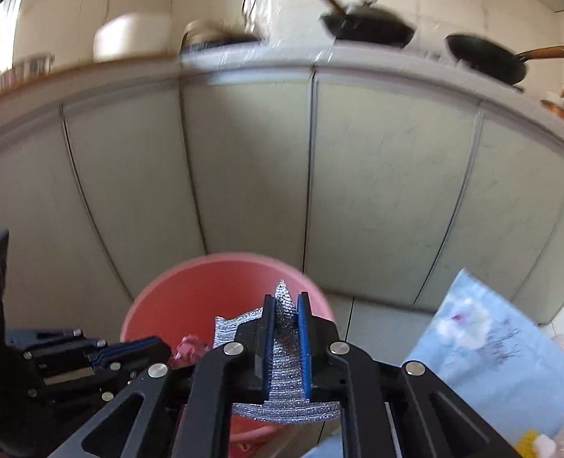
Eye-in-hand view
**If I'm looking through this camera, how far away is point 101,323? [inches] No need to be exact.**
Point 101,323 sits about 18 in away.

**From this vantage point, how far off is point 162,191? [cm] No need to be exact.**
64 cm.

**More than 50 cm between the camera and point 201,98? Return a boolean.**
True

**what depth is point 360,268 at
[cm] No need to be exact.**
73 cm or so.

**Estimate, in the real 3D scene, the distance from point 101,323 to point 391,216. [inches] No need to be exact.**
About 31 in, straight-line.

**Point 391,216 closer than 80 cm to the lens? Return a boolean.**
True

